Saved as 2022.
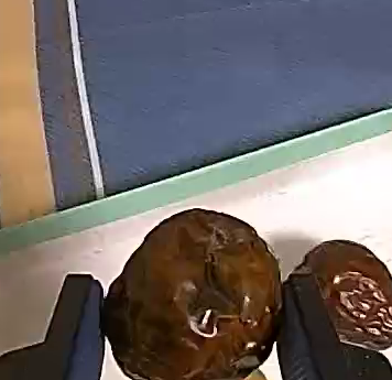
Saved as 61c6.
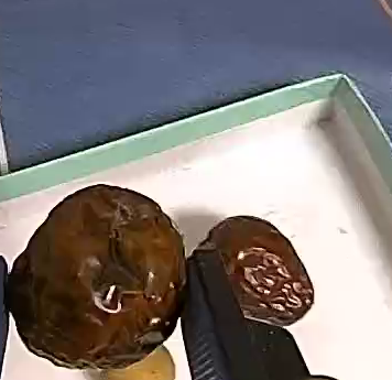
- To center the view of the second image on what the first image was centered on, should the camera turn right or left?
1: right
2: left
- 2
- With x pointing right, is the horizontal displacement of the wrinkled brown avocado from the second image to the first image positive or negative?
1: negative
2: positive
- 2
